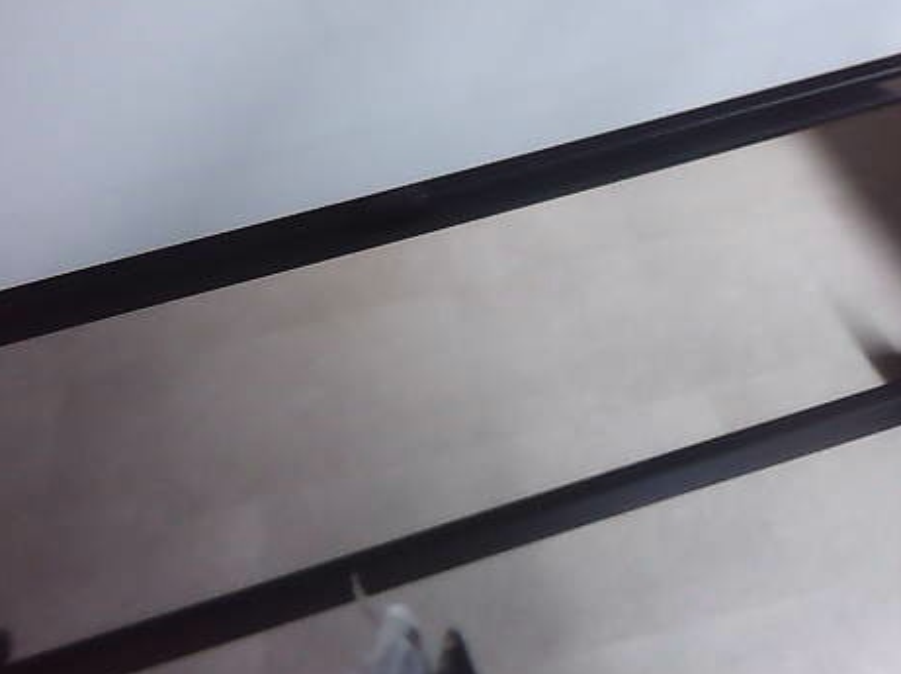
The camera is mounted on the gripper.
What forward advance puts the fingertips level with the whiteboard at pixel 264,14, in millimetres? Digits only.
348
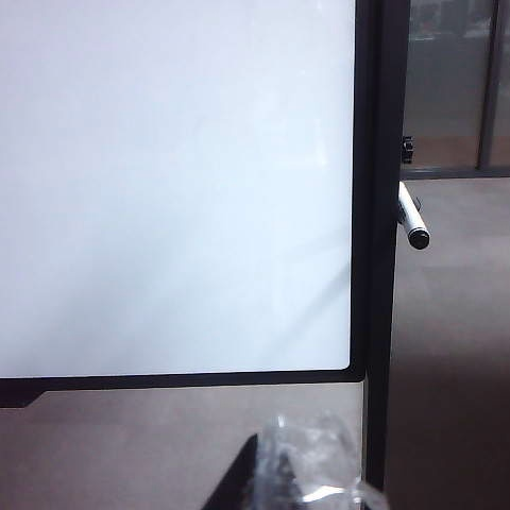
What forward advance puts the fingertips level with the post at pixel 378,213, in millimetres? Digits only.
302
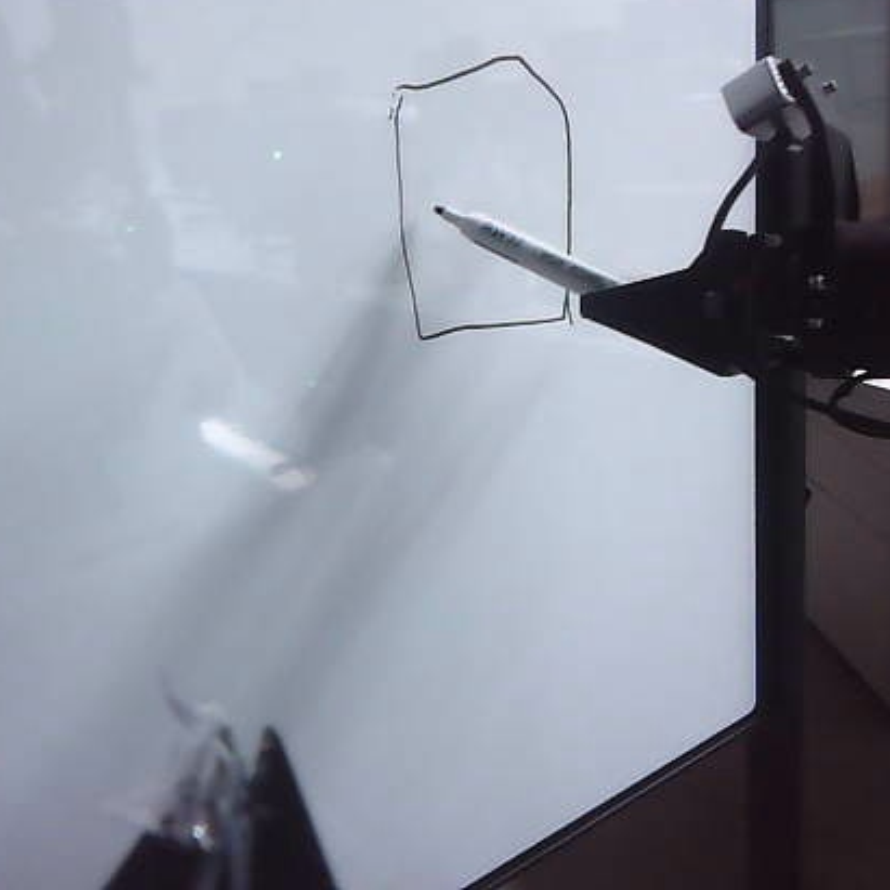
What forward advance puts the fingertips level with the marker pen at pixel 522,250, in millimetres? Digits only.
395
